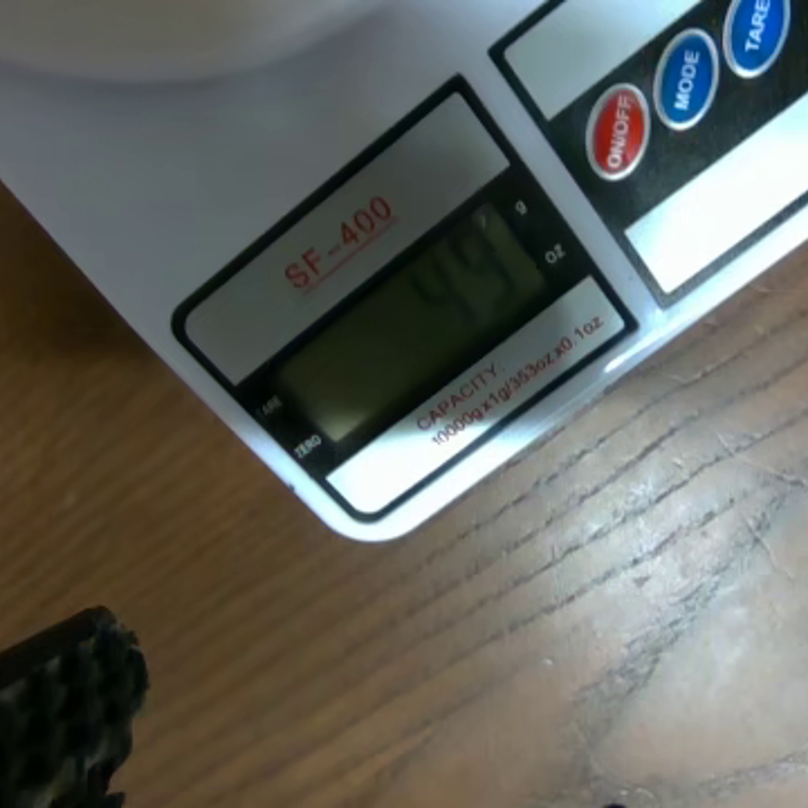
whats the distance to the white rounded-rectangular digital scale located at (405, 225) from the gripper fingers
Answer in inches. Roughly is fine.
~3 in
Describe the move, relative to the hand, that would put the fingertips at the display located at (445, 306). Answer in inches. Roughly is fine.
0 in to the left, 1 in up, 2 in forward
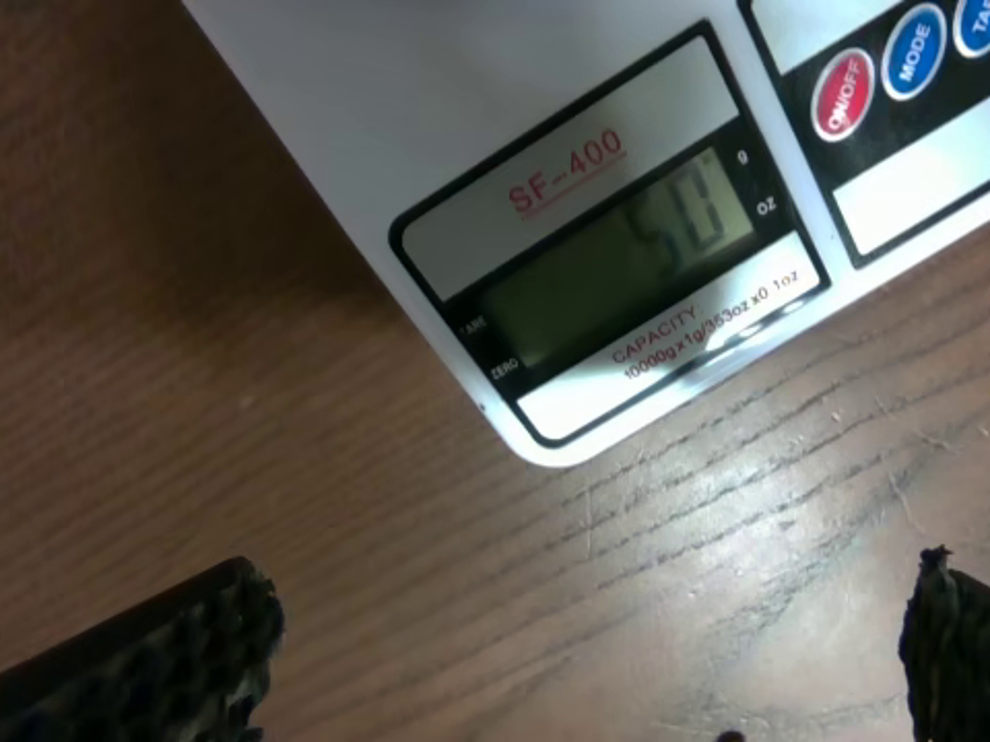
whats the distance to the white rounded-rectangular digital scale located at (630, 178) from the gripper fingers
Answer in inches. Roughly is fine.
~3 in
Describe the move, relative to the hand, that would put the fingertips at the display. Answer in inches. Roughly is fine.
0 in to the right, 1 in up, 2 in forward
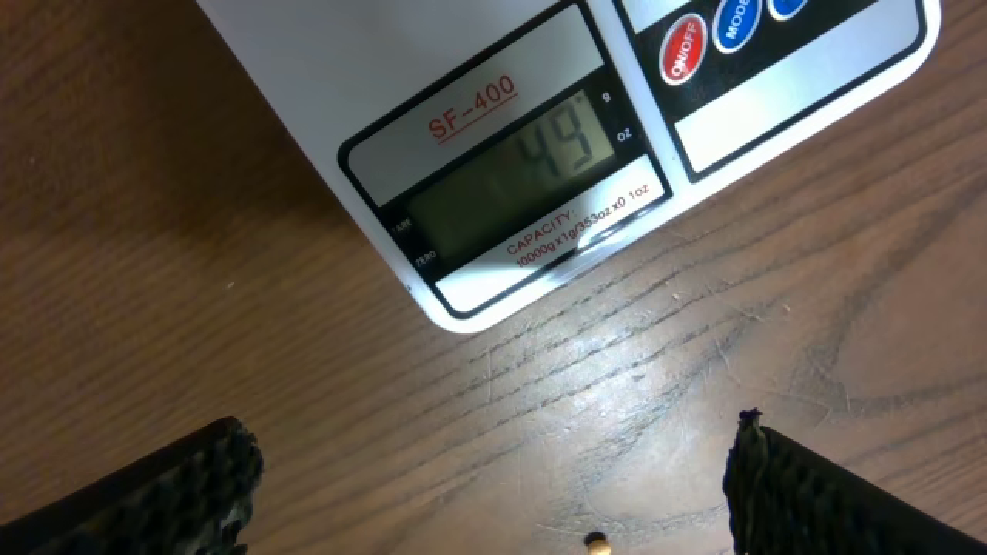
whats the distance to the display located at (529, 168) from the gripper fingers
Answer in inches. Roughly is fine.
~3 in
Describe the move, relative to the hand, that would put the fingertips at the white rounded-rectangular digital scale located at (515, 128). Answer in inches. Roughly is fine.
0 in to the right, 2 in up, 2 in forward
